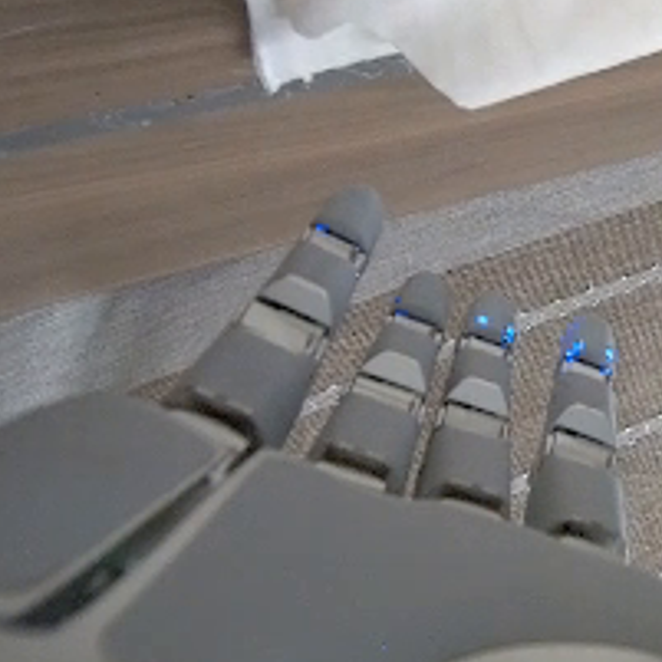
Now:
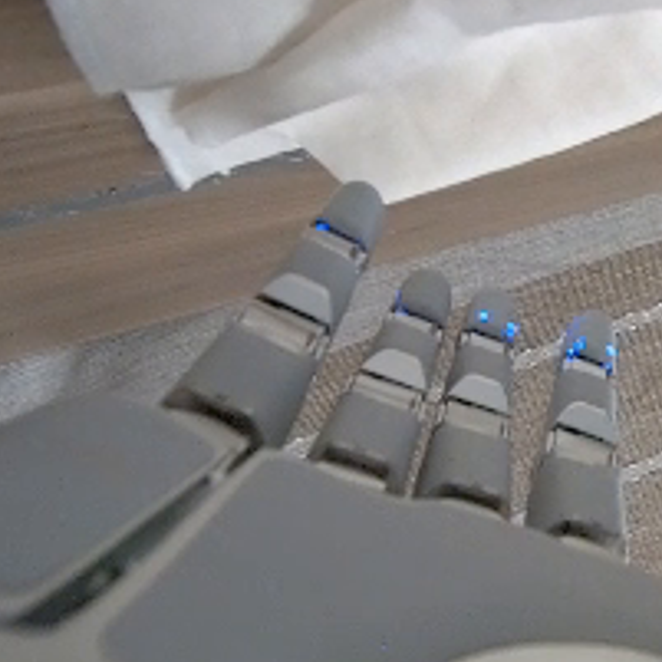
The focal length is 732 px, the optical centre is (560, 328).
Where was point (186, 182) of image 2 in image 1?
[271, 87]
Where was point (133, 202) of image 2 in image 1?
[207, 113]
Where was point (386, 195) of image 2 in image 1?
[476, 101]
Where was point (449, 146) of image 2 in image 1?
[545, 47]
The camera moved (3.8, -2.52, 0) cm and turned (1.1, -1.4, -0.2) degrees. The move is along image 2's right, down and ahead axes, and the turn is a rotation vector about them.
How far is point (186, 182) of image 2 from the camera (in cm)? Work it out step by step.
In image 1: (271, 87)
Lens distortion: small, but non-square pixels can throw off triangulation
Depth by eye ≈ 25.6 cm
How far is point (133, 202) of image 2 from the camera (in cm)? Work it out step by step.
In image 1: (207, 113)
Lens distortion: small, but non-square pixels can throw off triangulation
Depth by eye ≈ 28.8 cm
